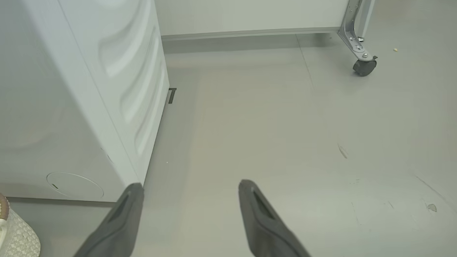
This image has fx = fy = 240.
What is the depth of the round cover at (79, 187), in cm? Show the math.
Physical span: about 10.9 cm
Opposite edges: (47, 177), (102, 195)
Span in the image = sqrt((102 - 47)^2 + (195 - 177)^2) = 58 px
Distance from the camera = focal length * physical span / span in the image = 240 * 10.9 / 58 = 45.1 cm
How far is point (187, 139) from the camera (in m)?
0.642
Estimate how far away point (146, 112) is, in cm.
55.2
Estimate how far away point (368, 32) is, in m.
0.896
